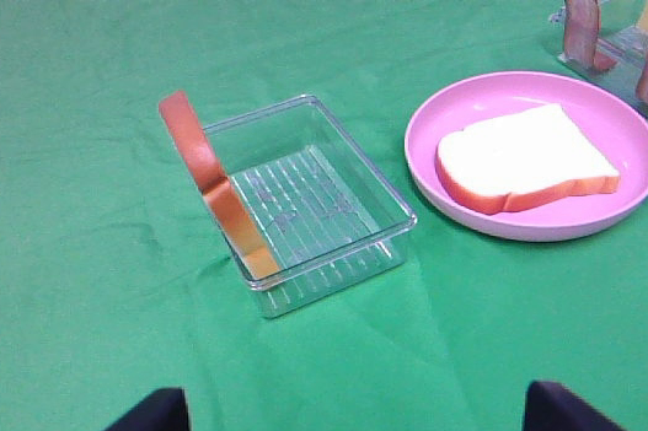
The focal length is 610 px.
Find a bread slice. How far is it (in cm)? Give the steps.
Position in the image: (523, 160)
Edges: (439, 176), (593, 145)
Apparent span = sqrt((593 - 439)**2 + (176 - 145)**2) = 157 px
Real span ~ 13.2 cm
Distance = focal length * real span / apparent span = 610 * 13.2 / 157 = 51.3 cm
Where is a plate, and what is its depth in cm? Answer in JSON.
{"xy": [610, 123], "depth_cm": 54.8}
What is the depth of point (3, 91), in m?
0.673
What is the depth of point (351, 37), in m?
0.713
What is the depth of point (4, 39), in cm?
75.3
